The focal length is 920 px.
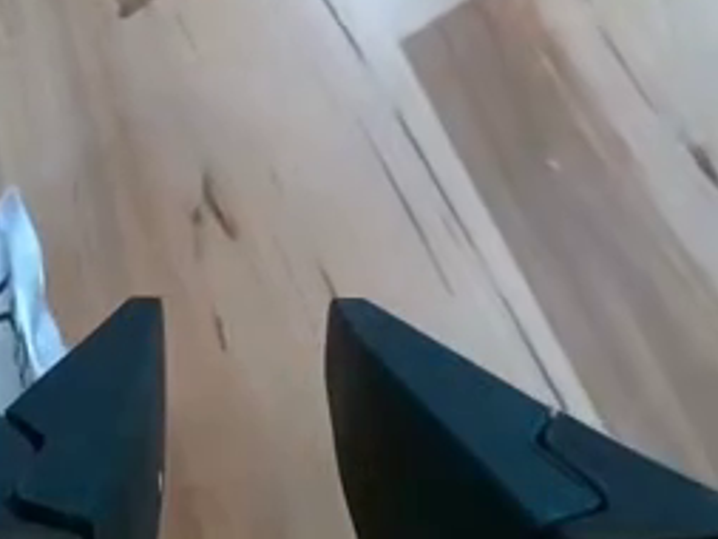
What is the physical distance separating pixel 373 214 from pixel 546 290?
2.6 centimetres

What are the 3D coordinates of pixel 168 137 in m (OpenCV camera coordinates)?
(-0.032, -0.022, 0.153)

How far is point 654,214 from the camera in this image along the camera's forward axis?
0.118 metres

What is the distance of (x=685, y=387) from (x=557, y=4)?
0.054 metres

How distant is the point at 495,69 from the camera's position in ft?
0.436

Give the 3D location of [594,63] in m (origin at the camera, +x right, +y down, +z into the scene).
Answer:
(0.030, -0.027, 0.127)

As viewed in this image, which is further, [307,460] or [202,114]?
[202,114]

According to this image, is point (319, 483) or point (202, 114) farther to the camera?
point (202, 114)

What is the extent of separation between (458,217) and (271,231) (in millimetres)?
28

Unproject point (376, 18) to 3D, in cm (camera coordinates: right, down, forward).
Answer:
(0.2, -3.9, 14.4)

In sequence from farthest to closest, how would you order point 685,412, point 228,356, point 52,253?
1. point 52,253
2. point 228,356
3. point 685,412

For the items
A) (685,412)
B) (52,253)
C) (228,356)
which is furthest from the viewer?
(52,253)

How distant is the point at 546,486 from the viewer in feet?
0.227

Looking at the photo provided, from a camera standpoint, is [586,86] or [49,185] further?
[49,185]

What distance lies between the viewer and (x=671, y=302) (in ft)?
0.376

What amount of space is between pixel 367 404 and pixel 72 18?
0.116 m

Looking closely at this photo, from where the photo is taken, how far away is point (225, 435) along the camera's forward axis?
0.131m

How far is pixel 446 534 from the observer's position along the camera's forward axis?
0.256 ft

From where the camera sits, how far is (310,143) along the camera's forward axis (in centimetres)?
14.1

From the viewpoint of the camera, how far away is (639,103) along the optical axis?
12.3cm

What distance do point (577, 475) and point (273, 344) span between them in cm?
6.7

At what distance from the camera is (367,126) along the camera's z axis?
0.452ft
